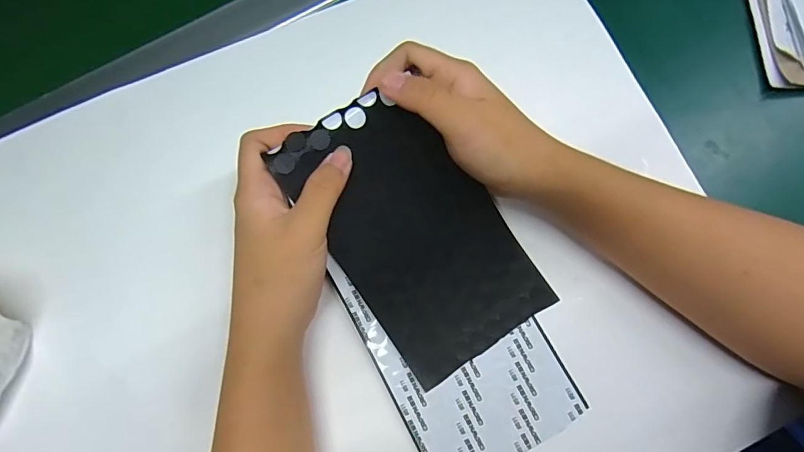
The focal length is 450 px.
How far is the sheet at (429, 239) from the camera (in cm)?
26.9
